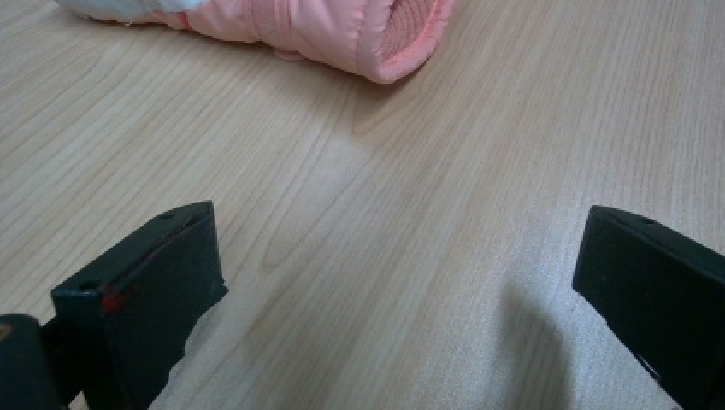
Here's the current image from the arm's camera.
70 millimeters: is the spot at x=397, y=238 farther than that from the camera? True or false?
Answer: True.
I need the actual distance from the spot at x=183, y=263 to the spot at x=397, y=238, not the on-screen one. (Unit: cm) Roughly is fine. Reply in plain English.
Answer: The real-world distance between the spot at x=183, y=263 and the spot at x=397, y=238 is approximately 6 centimeters.
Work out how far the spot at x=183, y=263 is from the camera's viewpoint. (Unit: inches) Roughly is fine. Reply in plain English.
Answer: The spot at x=183, y=263 sits 3 inches from the camera.
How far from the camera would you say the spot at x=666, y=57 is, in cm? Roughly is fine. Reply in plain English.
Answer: Along the camera's viewing axis, the spot at x=666, y=57 is 15 centimeters out.
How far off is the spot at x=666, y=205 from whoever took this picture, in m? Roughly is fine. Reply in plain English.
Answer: The z-distance from the camera to the spot at x=666, y=205 is 0.12 meters.
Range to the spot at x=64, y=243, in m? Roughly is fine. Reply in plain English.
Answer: In this image, the depth of the spot at x=64, y=243 is roughly 0.12 meters.
